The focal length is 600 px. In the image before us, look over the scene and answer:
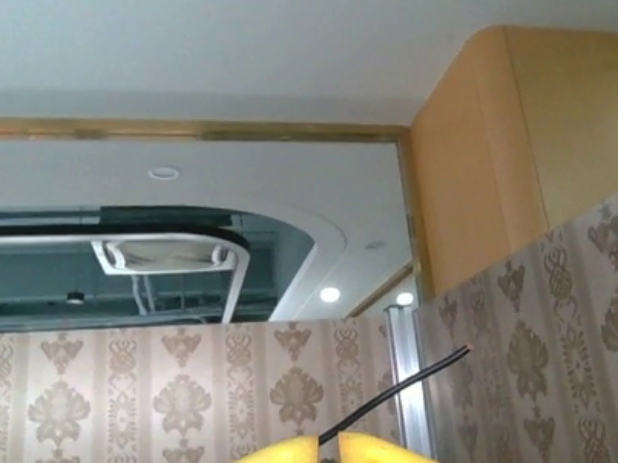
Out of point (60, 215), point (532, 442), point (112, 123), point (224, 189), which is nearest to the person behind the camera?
point (532, 442)

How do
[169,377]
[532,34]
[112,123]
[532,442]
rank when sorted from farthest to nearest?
[112,123]
[532,34]
[169,377]
[532,442]

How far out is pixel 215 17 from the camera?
1.749 metres

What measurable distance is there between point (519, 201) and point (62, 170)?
178.4 cm

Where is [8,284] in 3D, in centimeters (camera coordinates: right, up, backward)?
(-219.0, -38.5, -436.7)

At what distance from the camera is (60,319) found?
14.775 ft

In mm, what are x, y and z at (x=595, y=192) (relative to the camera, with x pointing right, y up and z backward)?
(894, 122, -1846)

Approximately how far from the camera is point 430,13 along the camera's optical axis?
182.2 centimetres

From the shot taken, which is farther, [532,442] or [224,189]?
[224,189]

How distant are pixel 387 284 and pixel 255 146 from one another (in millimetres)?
2128

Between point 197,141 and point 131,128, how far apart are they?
9.86 inches

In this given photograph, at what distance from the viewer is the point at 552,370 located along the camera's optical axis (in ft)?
1.632

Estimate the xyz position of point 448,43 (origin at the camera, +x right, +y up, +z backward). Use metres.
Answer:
(0.460, 0.620, -1.973)

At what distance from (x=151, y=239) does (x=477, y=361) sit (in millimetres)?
2903

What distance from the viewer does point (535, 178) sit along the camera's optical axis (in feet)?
5.937

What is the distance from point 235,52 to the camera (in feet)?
6.255

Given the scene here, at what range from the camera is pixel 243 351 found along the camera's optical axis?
0.757m

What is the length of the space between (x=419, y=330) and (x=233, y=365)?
9.54 inches

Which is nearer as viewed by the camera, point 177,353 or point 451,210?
point 177,353

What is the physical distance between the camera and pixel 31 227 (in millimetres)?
3167

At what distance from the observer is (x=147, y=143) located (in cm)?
232.8

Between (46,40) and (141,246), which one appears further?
(141,246)

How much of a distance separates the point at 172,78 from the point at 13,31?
0.492 meters
